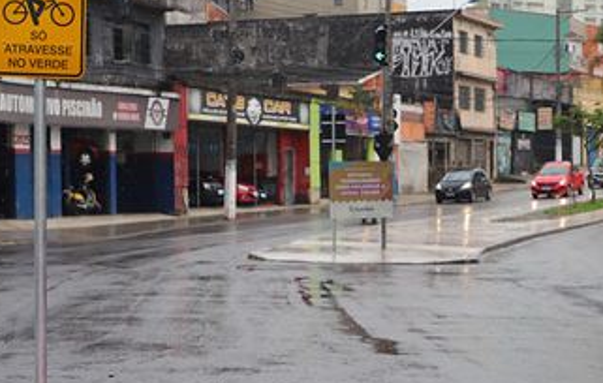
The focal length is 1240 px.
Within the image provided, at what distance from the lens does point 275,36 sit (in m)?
74.1

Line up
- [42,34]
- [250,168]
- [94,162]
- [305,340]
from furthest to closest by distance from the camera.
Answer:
[250,168] > [94,162] > [305,340] > [42,34]

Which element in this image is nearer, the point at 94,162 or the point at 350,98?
the point at 94,162

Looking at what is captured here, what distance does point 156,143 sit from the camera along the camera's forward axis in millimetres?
48998

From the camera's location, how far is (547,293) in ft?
63.6

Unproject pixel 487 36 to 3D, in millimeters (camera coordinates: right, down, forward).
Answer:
(11643, -9700, 77540)

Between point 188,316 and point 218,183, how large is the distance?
37.9 m

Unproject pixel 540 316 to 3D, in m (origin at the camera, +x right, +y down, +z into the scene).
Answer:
(3.13, 1.64, 16.11)

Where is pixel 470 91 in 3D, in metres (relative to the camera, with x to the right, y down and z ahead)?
(10.31, -6.13, 75.47)

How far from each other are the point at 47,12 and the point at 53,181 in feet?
119

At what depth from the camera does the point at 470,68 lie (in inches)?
2944

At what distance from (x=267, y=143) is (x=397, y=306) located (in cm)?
4045

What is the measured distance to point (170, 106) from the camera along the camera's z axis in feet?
159

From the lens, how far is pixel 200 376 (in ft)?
36.4

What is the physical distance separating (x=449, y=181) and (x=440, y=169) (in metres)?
15.5

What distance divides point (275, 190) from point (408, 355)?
45.2 metres

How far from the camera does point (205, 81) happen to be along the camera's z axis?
5741cm

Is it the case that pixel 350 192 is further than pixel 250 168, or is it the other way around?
pixel 250 168

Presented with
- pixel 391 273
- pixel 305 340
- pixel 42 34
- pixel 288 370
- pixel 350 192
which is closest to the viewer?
pixel 42 34

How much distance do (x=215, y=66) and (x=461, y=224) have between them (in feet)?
107

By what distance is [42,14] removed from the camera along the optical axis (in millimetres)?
8209

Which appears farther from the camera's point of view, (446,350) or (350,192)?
(350,192)

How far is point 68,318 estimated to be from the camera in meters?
15.4
